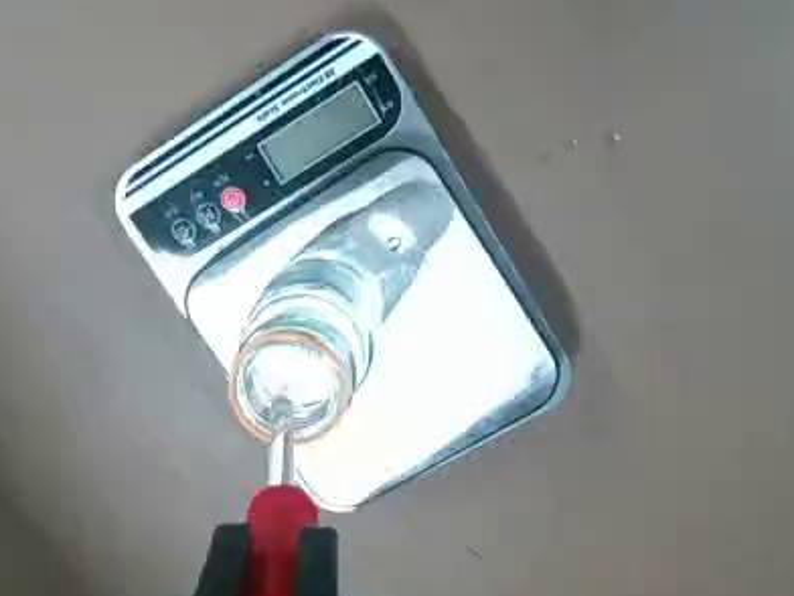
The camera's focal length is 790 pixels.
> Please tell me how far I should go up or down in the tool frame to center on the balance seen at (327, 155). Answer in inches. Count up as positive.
3.6
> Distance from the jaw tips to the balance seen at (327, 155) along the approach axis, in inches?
8.6
